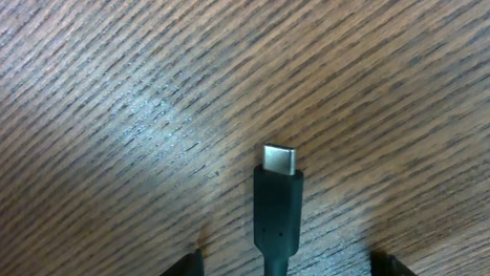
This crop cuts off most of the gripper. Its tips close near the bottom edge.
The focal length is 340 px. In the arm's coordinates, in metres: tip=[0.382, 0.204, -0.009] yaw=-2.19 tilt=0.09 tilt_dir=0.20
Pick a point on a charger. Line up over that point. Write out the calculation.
Charger: at (278, 210)
Spot straight below the gripper: (290, 269)
Gap right in the image: about -0.003 m
Gap up in the image: about 0.020 m
Image right, in the arm's axes = (cos(yaw), sin(yaw)) = (cos(-2.19), sin(-2.19)) = (-0.580, -0.814)
Image up, in the arm's axes = (-sin(yaw), cos(yaw)) = (0.814, -0.580)
Move = gap right * image right + gap up * image up = -0.003 * (-0.580, -0.814) + 0.020 * (0.814, -0.580) = (0.018, -0.009) m
Target = tip + move = (0.382, 0.204) + (0.018, -0.009) = (0.400, 0.195) m
Length of the move = sqrt(0.018^2 + (-0.009)^2) = 0.02012 m
Lined up before the move (within 0.02 m)? 0.02012 >= 0.02, so no
